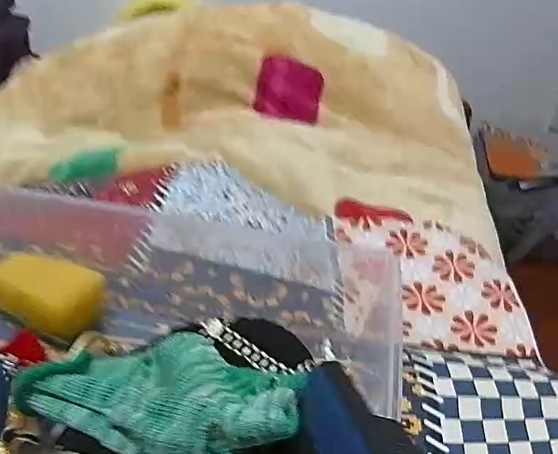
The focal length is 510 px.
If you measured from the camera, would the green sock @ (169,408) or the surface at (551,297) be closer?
The green sock @ (169,408), I think.

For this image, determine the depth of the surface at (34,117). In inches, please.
25.6 in, roughly.

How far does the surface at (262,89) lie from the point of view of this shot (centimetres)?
Roughly 63.6 cm from the viewpoint.

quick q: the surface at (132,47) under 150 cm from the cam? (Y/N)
Y

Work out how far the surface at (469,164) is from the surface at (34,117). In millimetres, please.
Around 601 mm, point to point.

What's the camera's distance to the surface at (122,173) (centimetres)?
Its depth is about 46.6 cm.

